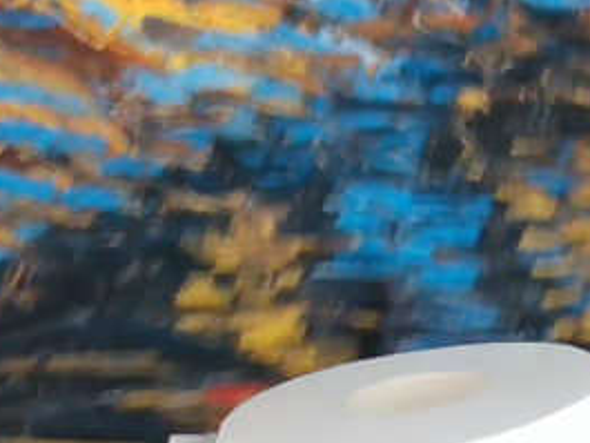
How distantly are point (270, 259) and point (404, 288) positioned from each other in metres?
0.05

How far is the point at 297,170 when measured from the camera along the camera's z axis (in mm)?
378

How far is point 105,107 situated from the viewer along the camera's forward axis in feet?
1.25

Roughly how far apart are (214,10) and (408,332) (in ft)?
0.45

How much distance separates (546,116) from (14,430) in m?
0.23

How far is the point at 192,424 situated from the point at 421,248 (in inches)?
4.37

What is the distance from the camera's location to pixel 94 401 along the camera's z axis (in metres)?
0.39

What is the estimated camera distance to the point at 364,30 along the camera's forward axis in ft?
1.22

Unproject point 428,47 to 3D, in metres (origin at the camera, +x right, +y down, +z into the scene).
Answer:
(0.049, -0.064, 0.371)

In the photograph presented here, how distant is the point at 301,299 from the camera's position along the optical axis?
0.38 m

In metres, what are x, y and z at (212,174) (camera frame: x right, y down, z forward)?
(-0.030, -0.017, 0.381)

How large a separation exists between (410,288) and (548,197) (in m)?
0.06

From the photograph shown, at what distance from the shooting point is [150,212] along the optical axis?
1.262ft

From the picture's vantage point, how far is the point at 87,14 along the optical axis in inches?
14.92

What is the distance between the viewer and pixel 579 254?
374 mm

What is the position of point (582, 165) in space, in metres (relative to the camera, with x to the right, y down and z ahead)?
(0.108, -0.021, 0.370)

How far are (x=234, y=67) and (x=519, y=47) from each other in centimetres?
10.5

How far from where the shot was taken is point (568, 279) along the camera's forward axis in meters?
0.38
